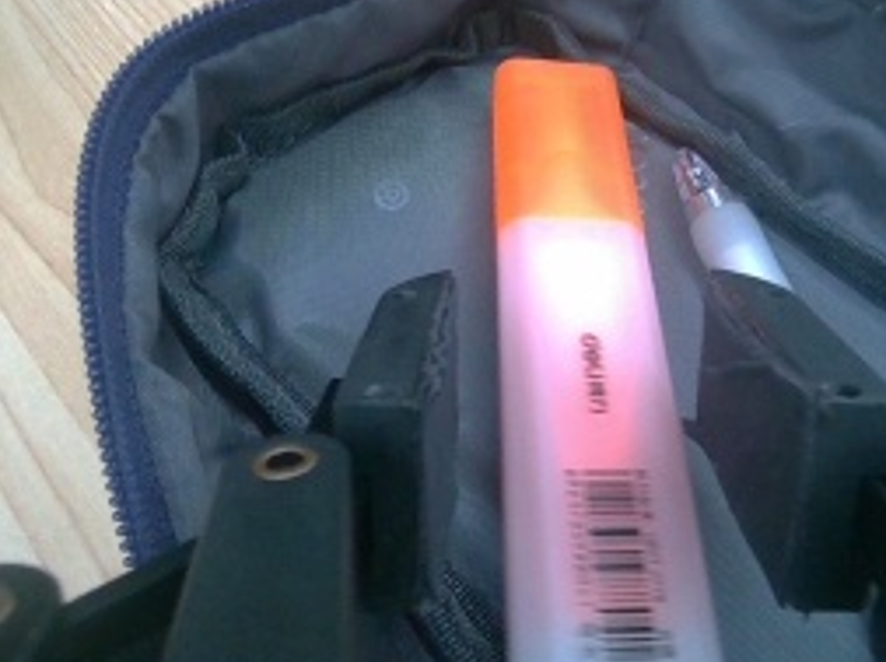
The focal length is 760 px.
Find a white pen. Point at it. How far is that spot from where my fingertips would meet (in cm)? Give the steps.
Where the fingertips would meet: pixel (577, 334), depth ≈ 11.2 cm
White pen: pixel (733, 246), depth ≈ 13.0 cm
Forward = object depth - fingertip depth = 13.0 - 11.2 = 1.8 cm
Right of the fingertips ≈ 2.8 cm
Down from the fingertips ≈ -1.4 cm
Total distance = √(forward² + right² + down²) = √(1.8² + 2.8² + (-1.4)²) = 3.6 cm
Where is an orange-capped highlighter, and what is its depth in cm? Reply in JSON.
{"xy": [614, 635], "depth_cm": 7.6}
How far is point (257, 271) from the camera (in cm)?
12.8
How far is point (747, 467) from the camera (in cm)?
8.3
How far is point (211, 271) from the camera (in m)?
0.126
